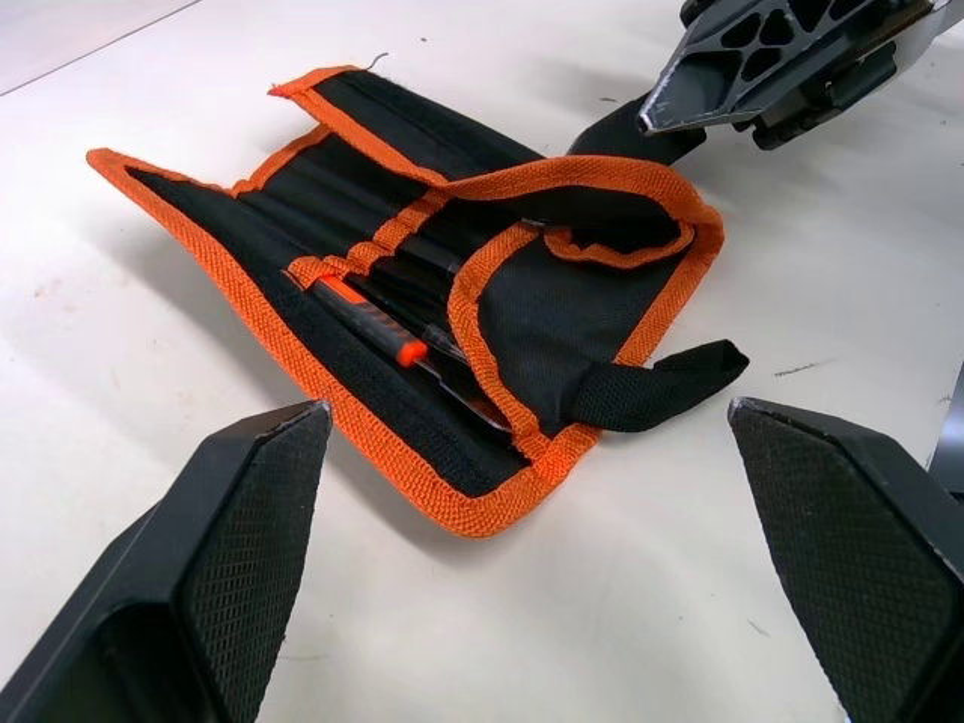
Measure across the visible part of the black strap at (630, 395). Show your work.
Real span ≈ 5.1 cm
Endpoints: (568, 408), (739, 374)
Span in the image = sqrt((739 - 568)^2 + (408 - 374)^2) = 174 px
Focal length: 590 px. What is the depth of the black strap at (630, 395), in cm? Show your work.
Depth = focal length * real span / span in the image = 590 * 5.1 / 174 = 17.3 cm
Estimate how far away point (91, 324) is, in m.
0.182
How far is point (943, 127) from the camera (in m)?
0.241
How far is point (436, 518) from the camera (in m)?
0.140
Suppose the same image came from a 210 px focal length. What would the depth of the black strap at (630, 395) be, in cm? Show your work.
Depth = focal length * real span / span in the image = 210 * 5.1 / 174 = 6.2 cm
